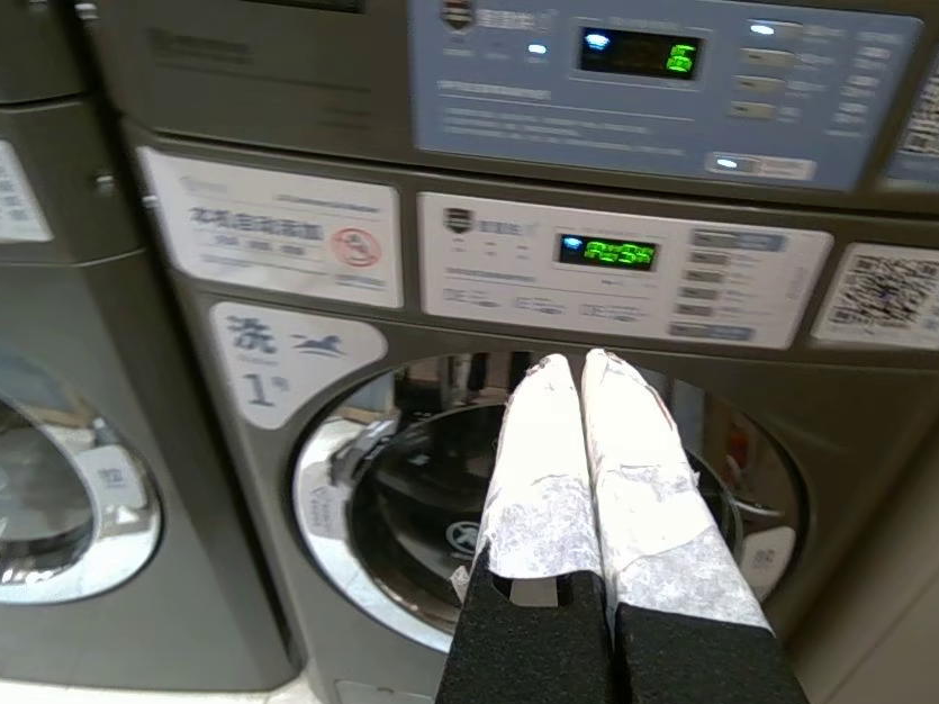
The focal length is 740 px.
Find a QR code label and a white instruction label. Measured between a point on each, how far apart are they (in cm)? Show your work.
QR code label: at (902, 296), depth: about 53.0 cm
White instruction label: at (277, 232), depth: about 53.6 cm
Gap in the image plane: about 45.8 cm
Depth gap = 53.6 - 53.0 = 0.6 cm
Straight-line distance = sqrt(gap in the image plane^2 + depth gap^2) = sqrt(45.8^2 + 0.6^2) = 45.8 cm
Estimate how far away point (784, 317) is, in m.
0.546
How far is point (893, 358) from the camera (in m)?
0.576
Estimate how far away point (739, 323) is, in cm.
55.1
